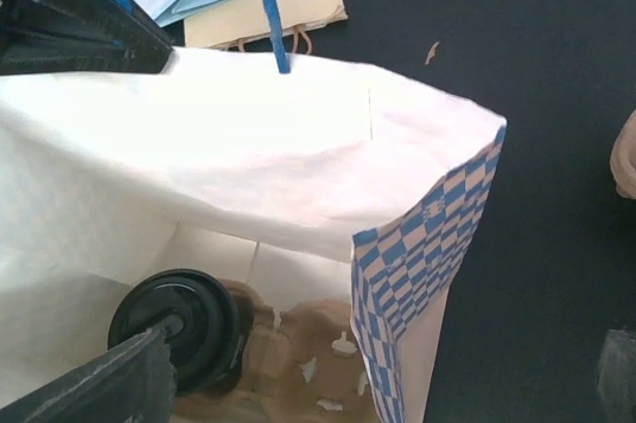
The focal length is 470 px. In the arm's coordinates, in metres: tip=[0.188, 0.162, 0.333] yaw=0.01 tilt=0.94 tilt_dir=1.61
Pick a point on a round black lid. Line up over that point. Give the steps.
Round black lid: at (185, 301)
Spot straight below the gripper: (401, 421)
Offset right in the image ≈ -0.149 m
Offset up in the image ≈ 0.072 m
Image right, in the arm's axes = (cos(yaw), sin(yaw)) = (cos(0.01), sin(0.01)) = (1.000, 0.010)
Image up, in the arm's axes = (-sin(yaw), cos(yaw)) = (-0.010, 1.000)
Move = offset right × image right + offset up × image up = -0.149 × (1.000, 0.010) + 0.072 × (-0.010, 1.000) = (-0.150, 0.071) m
Goal = tip + move = (0.188, 0.162) + (-0.150, 0.071) = (0.038, 0.233) m
Distance to move = √((-0.150)² + 0.071²) = 0.166 m
Lined up before moving (within 0.02 m)? 0.166 ≥ 0.02, so no
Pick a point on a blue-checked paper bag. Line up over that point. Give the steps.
Blue-checked paper bag: at (105, 217)
Spot straight below the gripper: (401, 421)
Offset right in the image ≈ -0.226 m
Offset up in the image ≈ 0.138 m
Image right, in the arm's axes = (cos(yaw), sin(yaw)) = (cos(0.01), sin(0.01)) = (1.000, 0.010)
Image up, in the arm's axes = (-sin(yaw), cos(yaw)) = (-0.010, 1.000)
Move = offset right × image right + offset up × image up = -0.226 × (1.000, 0.010) + 0.138 × (-0.010, 1.000) = (-0.227, 0.136) m
Goal = tip + move = (0.188, 0.162) + (-0.227, 0.136) = (-0.039, 0.298) m
Distance to move = √((-0.227)² + 0.136²) = 0.265 m
Lined up before moving (within 0.02 m)? 0.265 ≥ 0.02, so no
